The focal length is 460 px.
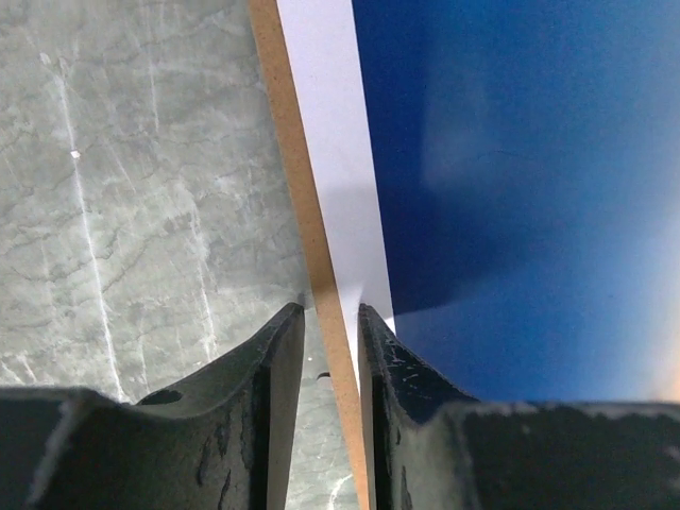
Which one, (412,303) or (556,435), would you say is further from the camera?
(412,303)

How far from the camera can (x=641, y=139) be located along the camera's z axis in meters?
0.116

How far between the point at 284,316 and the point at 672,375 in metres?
0.141

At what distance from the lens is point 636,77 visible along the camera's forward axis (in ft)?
0.355

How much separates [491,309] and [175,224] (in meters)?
0.104

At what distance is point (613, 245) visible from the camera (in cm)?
13.4

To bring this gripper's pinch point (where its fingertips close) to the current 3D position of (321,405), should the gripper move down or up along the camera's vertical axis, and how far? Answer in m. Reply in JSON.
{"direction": "down", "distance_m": 0.042}

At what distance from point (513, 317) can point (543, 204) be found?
4.2cm

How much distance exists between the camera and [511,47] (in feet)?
0.350

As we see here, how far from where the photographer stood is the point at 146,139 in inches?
4.96

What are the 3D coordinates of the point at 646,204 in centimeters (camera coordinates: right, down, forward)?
(8.6, -1.4, 12.6)

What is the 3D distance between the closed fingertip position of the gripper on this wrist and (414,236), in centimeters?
3.7

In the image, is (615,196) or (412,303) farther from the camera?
(412,303)

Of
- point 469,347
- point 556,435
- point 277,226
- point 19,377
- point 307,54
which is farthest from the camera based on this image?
point 19,377

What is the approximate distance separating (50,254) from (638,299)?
0.190 meters

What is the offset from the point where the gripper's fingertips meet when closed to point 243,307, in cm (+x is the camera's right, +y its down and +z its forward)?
(-3.0, 0.0, 0.8)

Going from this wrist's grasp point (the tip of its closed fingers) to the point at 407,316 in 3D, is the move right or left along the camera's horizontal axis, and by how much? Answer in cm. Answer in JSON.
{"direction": "right", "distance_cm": 2.6}

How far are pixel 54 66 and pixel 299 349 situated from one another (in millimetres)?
98

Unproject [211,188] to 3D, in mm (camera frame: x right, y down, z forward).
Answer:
(-37, -19, 133)

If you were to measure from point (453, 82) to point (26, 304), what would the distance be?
0.160 meters

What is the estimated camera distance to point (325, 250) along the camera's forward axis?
0.463 ft

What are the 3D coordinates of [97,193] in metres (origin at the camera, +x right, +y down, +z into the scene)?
(-0.072, -0.018, 0.136)

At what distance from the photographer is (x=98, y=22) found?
0.110m

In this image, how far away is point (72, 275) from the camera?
0.154 metres

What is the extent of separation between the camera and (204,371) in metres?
0.090

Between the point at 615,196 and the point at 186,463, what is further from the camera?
the point at 615,196

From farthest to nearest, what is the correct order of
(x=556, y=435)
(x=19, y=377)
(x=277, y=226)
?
(x=19, y=377)
(x=277, y=226)
(x=556, y=435)
